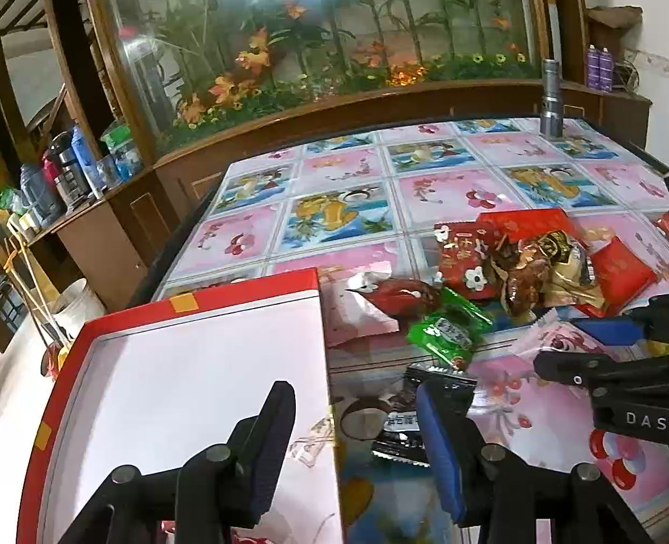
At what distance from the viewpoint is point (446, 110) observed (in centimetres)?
117.9

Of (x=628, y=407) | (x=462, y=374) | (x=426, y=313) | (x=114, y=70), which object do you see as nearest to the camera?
(x=628, y=407)

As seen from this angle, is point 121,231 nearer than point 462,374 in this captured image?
No

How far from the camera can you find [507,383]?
17.6 cm

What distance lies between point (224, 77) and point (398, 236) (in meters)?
1.19

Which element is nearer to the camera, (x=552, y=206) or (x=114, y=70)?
(x=552, y=206)

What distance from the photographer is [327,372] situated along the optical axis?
0.19 metres

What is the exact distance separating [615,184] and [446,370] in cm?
38.5

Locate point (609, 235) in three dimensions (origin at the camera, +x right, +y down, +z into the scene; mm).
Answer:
(275, -45, 253)

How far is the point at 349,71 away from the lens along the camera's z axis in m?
1.17

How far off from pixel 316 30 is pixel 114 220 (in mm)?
1115

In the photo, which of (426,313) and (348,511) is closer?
(348,511)

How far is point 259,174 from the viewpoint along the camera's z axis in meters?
0.56

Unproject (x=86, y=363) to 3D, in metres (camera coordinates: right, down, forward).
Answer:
(-0.251, 0.083, 0.259)

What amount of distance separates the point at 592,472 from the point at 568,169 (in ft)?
1.51

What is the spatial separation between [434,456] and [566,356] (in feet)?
0.38

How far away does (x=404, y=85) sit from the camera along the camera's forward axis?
1.17 m

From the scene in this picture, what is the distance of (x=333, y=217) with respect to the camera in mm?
385

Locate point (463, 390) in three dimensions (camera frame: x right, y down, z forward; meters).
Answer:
(0.074, 0.067, 0.172)

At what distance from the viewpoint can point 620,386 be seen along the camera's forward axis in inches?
3.86

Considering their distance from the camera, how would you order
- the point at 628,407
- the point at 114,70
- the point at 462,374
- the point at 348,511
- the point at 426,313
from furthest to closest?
the point at 114,70, the point at 426,313, the point at 462,374, the point at 348,511, the point at 628,407

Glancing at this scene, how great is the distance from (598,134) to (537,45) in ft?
3.22

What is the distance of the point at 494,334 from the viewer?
208 mm
